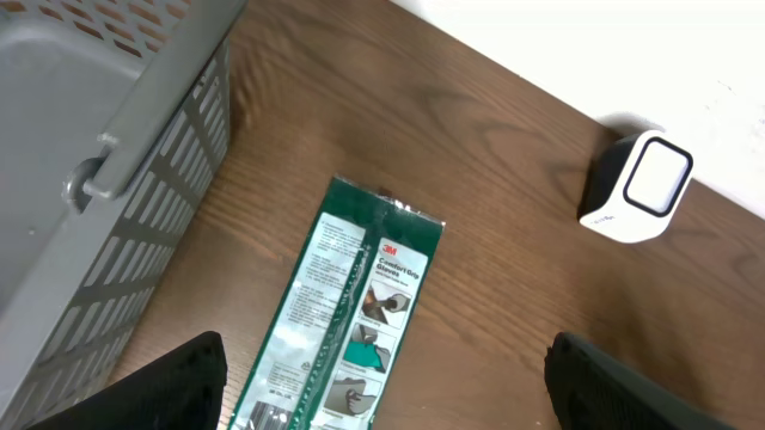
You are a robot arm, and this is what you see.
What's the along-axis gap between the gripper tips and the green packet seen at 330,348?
0.225 meters
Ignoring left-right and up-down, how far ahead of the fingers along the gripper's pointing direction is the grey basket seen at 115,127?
0.066 meters
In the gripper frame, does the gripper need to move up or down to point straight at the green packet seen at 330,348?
down
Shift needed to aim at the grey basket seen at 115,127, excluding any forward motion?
0.095 meters to the left / 0.040 meters up
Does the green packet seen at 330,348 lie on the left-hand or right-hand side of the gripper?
left
